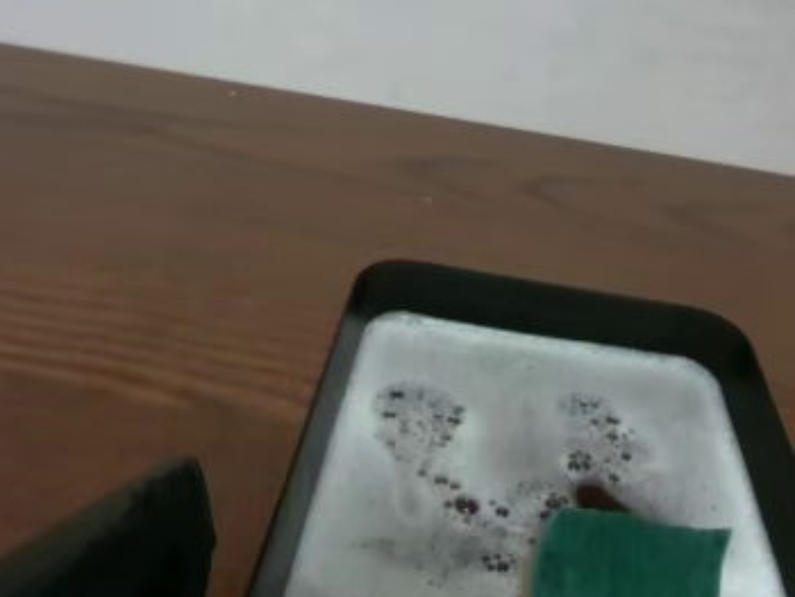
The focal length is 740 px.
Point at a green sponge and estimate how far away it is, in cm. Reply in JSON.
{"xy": [628, 573], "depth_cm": 24.7}
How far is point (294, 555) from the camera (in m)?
0.246
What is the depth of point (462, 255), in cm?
42.7
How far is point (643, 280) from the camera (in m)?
0.438
